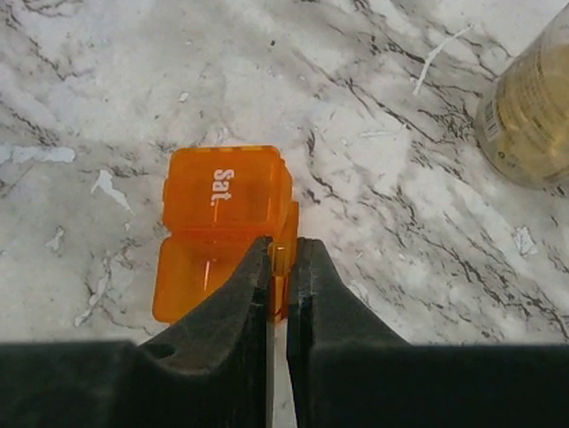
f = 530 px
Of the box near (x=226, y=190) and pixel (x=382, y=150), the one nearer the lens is the box near (x=226, y=190).
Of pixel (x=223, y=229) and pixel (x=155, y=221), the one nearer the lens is pixel (x=223, y=229).
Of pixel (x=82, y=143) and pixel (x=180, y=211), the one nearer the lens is pixel (x=180, y=211).
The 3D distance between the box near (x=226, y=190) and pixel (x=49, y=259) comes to 7.1 centimetres.
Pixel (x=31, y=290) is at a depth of 18.7 centimetres.
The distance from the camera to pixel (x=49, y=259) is 19.0 centimetres.
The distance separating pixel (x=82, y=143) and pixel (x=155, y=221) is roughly 4.1 centimetres.
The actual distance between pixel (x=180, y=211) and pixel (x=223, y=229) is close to 1.6 centimetres.
